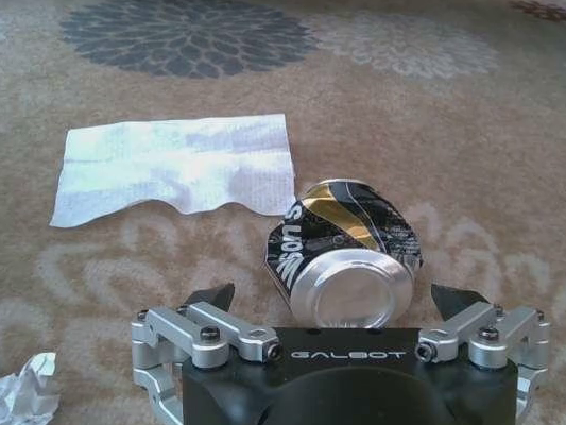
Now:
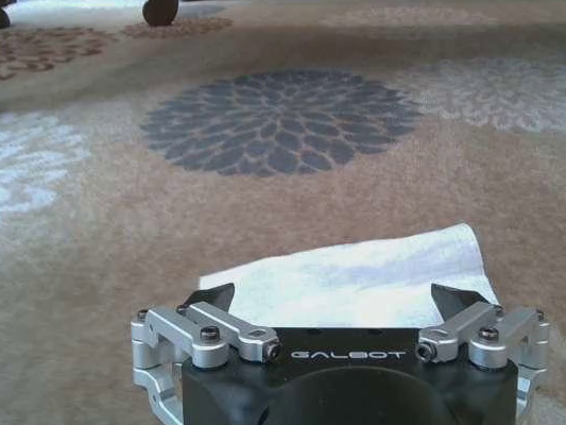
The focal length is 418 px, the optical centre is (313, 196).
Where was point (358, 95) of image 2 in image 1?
[271, 26]
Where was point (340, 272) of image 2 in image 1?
[180, 137]
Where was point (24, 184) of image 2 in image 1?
out of view
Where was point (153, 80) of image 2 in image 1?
out of view
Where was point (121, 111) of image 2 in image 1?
[45, 7]
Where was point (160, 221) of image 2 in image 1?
[55, 95]
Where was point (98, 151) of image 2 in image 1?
[12, 36]
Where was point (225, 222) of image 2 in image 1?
[110, 102]
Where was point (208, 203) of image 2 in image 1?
[101, 87]
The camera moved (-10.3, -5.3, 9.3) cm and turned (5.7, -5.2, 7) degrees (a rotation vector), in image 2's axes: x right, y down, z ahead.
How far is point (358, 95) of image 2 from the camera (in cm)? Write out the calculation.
Same point in image 1: (271, 26)
Lens distortion: small
With the camera's turn undone = (271, 26) rotated by (-5.7, 5.2, -7) degrees = (293, 77)
Disparity in x = 293 - 358 = -65 px
Pixels from centre = 293 - 313 = -20 px
Depth = (focal length * move right - pixels from centre * move ahead) / disparity = (418 * (-10.3) - (-20) * 9.3) / (-65) = (-4305.4 - (-186)) / (-65) = -4119.4 / (-65) = 63.4 cm
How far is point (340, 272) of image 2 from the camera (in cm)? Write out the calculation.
Same point in image 1: (180, 137)
Lens distortion: small
With the camera's turn undone = (180, 137) rotated by (-5.7, 5.2, -7) degrees = (218, 194)
Disparity in x = 218 - 340 = -122 px
Pixels from centre = 218 - 313 = -95 px
Depth = (focal length * move right - pixels from centre * move ahead) / disparity = (418 * (-10.3) - (-95) * 9.3) / (-122) = (-4305.4 - (-883.5)) / (-122) = -3421.9 / (-122) = 28.0 cm
